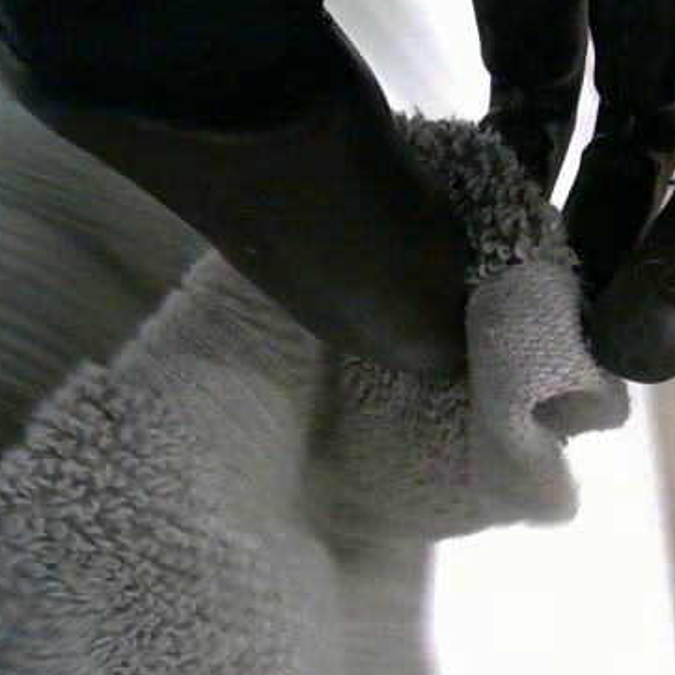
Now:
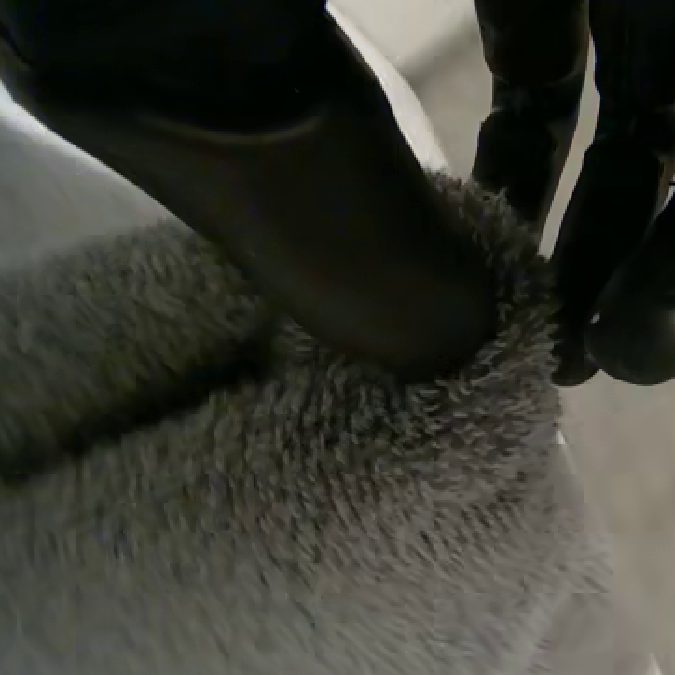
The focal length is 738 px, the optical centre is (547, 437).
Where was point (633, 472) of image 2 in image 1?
out of view
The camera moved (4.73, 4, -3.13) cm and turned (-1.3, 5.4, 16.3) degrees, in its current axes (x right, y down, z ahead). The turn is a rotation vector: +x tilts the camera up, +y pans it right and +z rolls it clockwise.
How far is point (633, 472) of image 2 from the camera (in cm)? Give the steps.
In image 1: out of view, so can't triangulate
Depth: about 70.8 cm
